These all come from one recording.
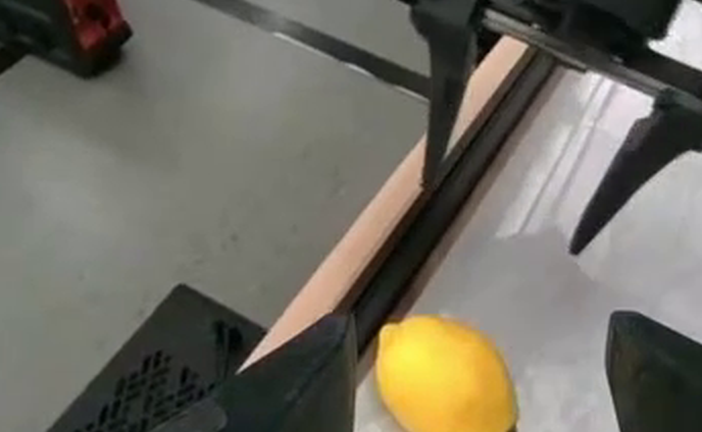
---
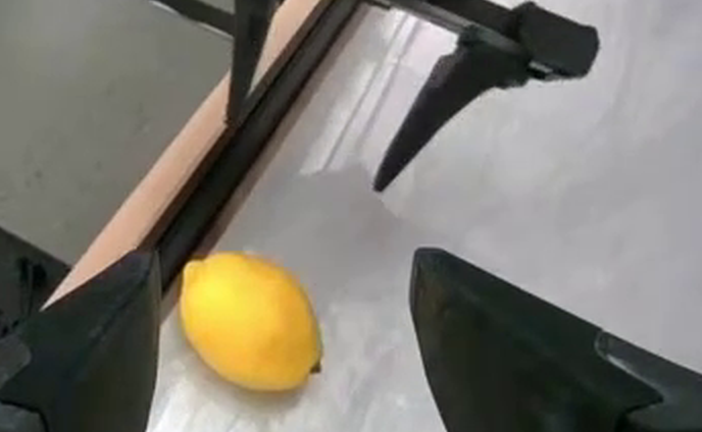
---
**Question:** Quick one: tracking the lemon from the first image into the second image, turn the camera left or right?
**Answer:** left

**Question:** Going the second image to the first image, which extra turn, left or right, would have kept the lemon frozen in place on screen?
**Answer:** right

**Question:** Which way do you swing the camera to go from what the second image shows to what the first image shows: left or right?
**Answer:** left

